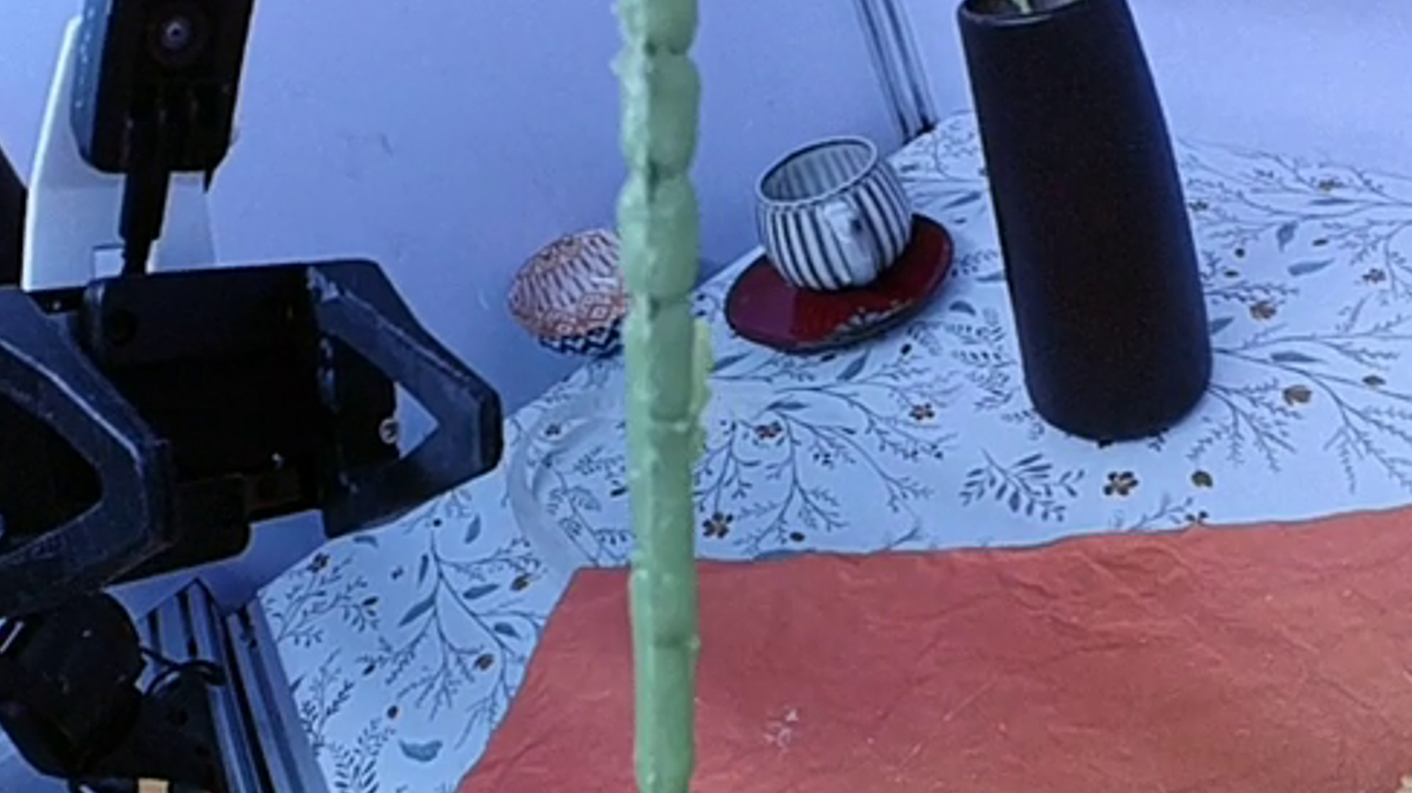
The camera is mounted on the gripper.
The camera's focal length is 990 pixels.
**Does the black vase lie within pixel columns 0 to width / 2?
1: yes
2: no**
2: no

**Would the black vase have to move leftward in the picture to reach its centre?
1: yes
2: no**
1: yes

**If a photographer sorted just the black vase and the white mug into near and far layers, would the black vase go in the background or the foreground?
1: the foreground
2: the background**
1: the foreground

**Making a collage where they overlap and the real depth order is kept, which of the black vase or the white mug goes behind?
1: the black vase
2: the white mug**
2: the white mug

